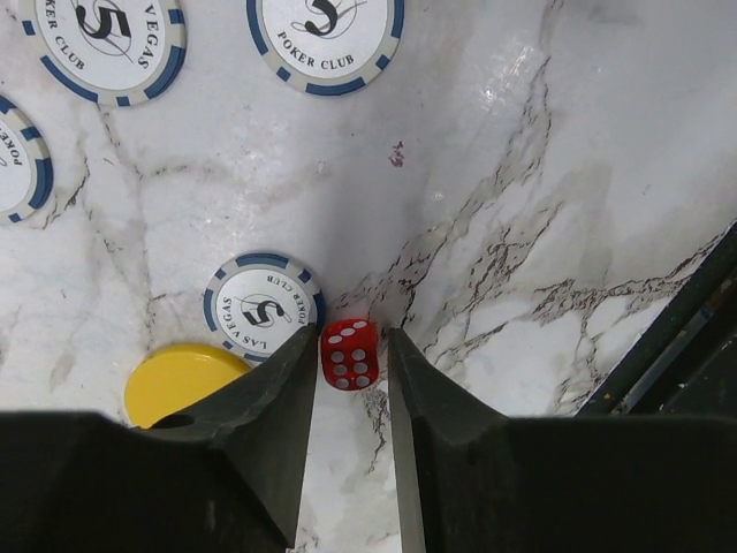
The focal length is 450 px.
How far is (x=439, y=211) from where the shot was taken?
13.9cm

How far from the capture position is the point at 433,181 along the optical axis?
0.135 meters

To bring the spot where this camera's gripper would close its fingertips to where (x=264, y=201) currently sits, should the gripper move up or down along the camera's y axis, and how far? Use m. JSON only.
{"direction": "up", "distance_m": 0.043}

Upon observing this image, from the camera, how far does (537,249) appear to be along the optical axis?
14.5 cm

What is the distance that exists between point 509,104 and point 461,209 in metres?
0.032

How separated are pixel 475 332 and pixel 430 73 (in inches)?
3.34

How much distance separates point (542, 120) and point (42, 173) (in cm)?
14.6

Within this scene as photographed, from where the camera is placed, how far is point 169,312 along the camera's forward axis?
0.499 ft

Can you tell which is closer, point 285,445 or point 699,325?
point 285,445

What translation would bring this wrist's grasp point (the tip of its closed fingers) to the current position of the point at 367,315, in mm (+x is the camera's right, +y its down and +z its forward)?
(5, -7, 5)

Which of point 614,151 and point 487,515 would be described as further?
point 614,151

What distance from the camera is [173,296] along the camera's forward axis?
149 millimetres

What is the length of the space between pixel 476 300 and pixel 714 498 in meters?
0.122

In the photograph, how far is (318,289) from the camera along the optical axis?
14.9 centimetres

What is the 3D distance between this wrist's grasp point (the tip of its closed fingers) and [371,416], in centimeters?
4.0

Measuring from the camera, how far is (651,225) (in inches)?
5.61

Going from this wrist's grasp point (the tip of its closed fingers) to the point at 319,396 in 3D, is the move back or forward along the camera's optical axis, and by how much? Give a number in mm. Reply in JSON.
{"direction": "back", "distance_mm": 38}

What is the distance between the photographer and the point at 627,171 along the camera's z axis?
135 millimetres

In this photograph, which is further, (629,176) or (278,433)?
(629,176)

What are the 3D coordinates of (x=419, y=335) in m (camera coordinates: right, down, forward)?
(0.017, 0.019, 0.158)

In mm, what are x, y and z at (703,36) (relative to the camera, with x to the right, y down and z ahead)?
(89, -66, 120)

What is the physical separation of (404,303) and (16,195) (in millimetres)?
122

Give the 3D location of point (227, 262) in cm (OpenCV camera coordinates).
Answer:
(-4.6, -0.6, 14.4)

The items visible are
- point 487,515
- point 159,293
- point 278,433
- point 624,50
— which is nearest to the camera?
point 487,515

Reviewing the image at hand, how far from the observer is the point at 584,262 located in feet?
0.483

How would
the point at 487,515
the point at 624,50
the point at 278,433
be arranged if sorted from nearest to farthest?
the point at 487,515 < the point at 278,433 < the point at 624,50

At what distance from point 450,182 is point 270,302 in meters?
0.069
